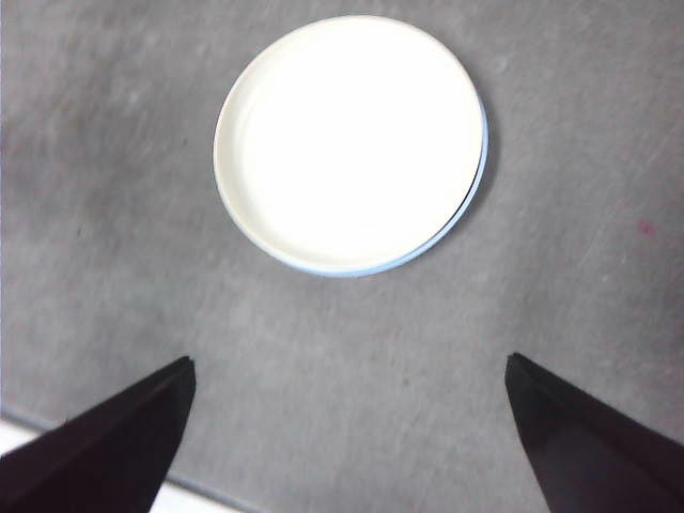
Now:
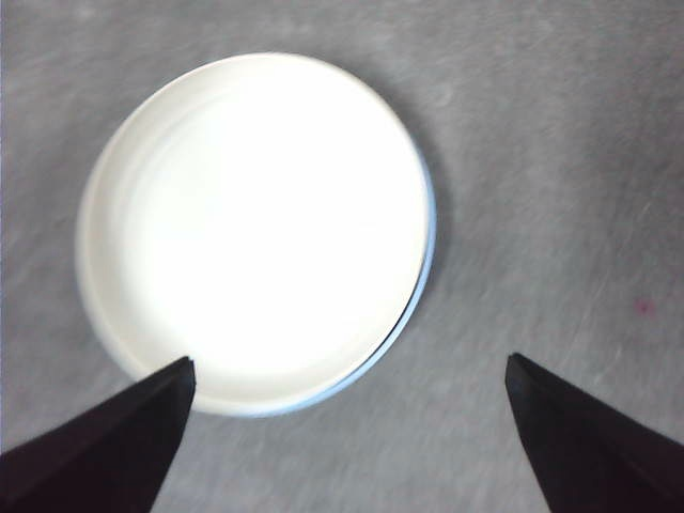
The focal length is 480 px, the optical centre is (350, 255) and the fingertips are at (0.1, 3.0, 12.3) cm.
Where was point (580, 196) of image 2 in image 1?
[602, 144]
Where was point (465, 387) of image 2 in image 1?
[499, 278]
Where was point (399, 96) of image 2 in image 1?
[465, 62]
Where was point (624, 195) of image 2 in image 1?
[637, 145]
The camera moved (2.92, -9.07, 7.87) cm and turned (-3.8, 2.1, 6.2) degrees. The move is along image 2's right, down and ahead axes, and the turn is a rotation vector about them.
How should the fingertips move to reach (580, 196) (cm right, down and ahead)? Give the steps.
Match in image 1: (602, 144)
Lens distortion: small
Without the rotation = (602, 144) rotated by (3.8, -2.1, -6.2) degrees = (570, 86)
Parallax in y = 86 - 196 = -110 px
Pixels from centre = 86 - 255 = -169 px
Depth = (focal length * move down - pixels from centre * move ahead) / parallax = (480 * (-9.07) - (-169) * 7.87) / (-110) = (-4353.6 - (-1330.03)) / (-110) = -3023.57 / (-110) = 27.5 cm
Right of the camera = (x - centre x) * depth / focal length = (580 - 350) * 27.5 / 480 = 13.2 cm
Down from the camera = (y - centre y) * depth / focal length = (196 - 255) * 27.5 / 480 = -3.4 cm
Offset = (right, down, depth) - fingertips = (13.2, -3.4, 27.5) - (0.1, 3.0, 12.3) = (13.1, -6.4, 15.2) cm
Would the fingertips close on that exact spot? no
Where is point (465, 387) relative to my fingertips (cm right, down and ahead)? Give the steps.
Match in image 1: (499, 278)
Lens distortion: small
Without the rotation = (499, 278) rotated by (3.8, -2.1, -6.2) degrees = (480, 231)
Parallax in y = 231 - 387 = -156 px
Pixels from centre = 231 - 255 = -24 px
Depth = (focal length * move down - pixels from centre * move ahead) / parallax = (480 * (-9.07) - (-24) * 7.87) / (-156) = (-4353.6 - (-188.88)) / (-156) = -4164.72 / (-156) = 26.7 cm
Right of the camera = (x - centre x) * depth / focal length = (465 - 350) * 26.7 / 480 = 6.4 cm
Down from the camera = (y - centre y) * depth / focal length = (387 - 255) * 26.7 / 480 = 7.3 cm
Offset = (right, down, depth) - fingertips = (6.4, 7.3, 26.7) - (0.1, 3.0, 12.3) = (6.3, 4.3, 14.4) cm
Would the fingertips close on that exact spot? no
